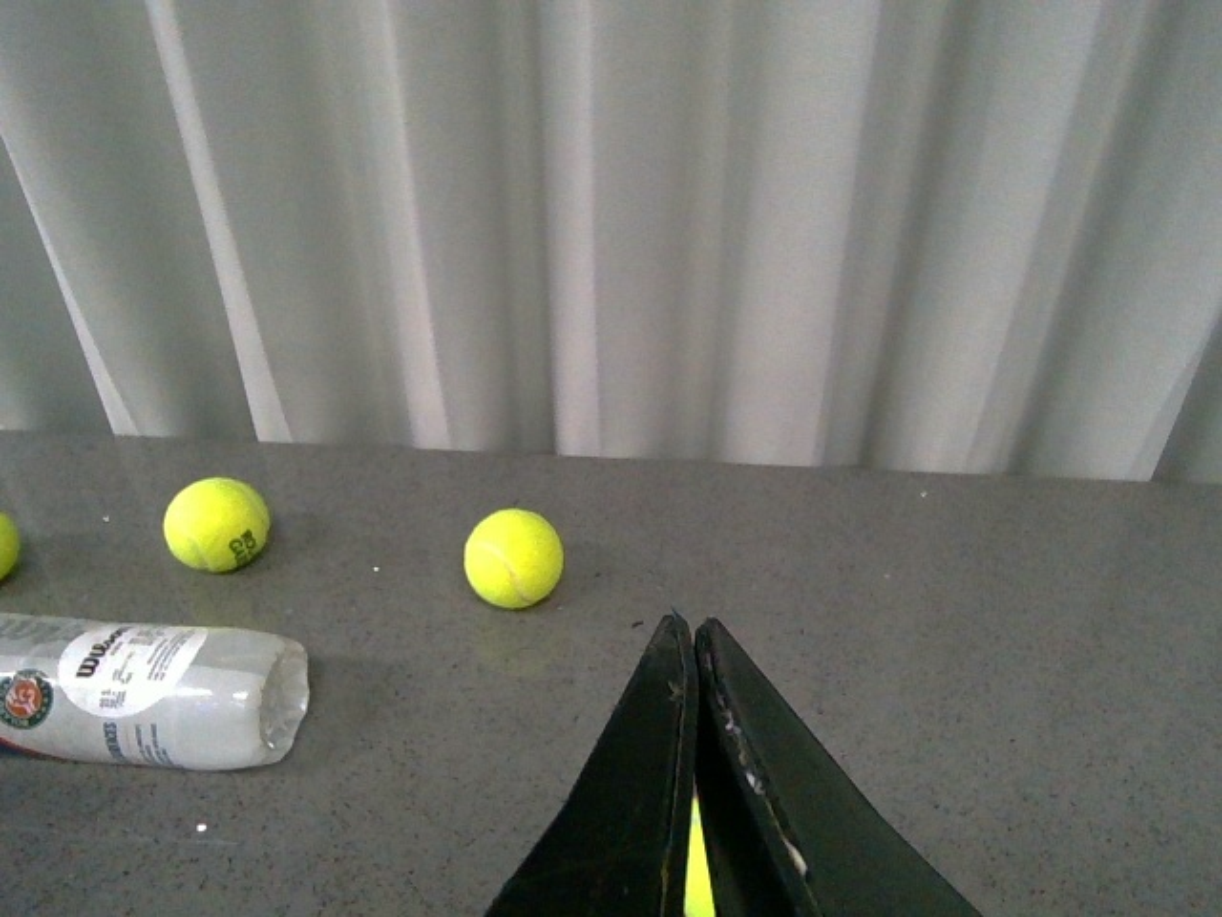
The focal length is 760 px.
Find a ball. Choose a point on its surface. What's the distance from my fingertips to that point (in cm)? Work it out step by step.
Where the fingertips would meet: at (671, 638), depth ≈ 10.0 cm
Ball: at (516, 553), depth ≈ 50.2 cm
Forward = object depth − fingertip depth = 50.2 − 10.0 = 40.2 cm
Right of the fingertips ≈ -7.1 cm
Down from the fingertips ≈ 3.4 cm
Distance = √(forward² + right² + down²) = √(40.2² + (-7.1)² + 3.4²) = 41.0 cm
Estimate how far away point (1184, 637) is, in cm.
51.9
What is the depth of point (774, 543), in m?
0.609
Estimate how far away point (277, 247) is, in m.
0.639
